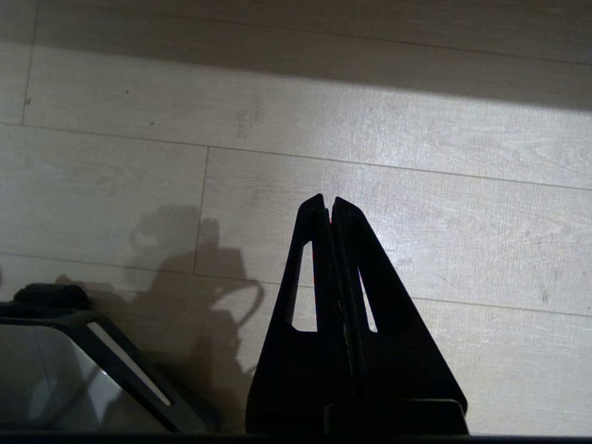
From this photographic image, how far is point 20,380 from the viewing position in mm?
360

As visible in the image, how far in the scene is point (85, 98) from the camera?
622 mm

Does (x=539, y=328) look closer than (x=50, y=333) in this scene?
No

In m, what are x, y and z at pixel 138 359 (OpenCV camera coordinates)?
(-0.167, 0.146, 0.424)

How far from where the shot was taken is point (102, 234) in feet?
2.023

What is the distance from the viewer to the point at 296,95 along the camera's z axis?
626mm

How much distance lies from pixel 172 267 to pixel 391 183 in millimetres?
363

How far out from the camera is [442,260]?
24.42 inches

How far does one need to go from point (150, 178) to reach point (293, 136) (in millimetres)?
231

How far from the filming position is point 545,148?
0.627 m

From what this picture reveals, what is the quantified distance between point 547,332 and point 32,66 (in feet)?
2.970

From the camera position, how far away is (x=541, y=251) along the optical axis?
624mm

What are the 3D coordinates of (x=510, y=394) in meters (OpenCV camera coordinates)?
(0.336, 0.270, 0.617)

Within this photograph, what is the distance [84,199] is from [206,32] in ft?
1.056

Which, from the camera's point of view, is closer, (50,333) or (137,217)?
(50,333)

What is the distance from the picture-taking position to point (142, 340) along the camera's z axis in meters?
0.614

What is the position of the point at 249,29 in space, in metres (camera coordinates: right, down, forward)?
(-0.073, -0.302, 0.627)

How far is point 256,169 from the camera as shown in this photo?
623 mm

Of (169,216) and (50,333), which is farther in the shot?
(169,216)

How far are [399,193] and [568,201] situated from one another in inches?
10.63

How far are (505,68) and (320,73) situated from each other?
29.5 cm
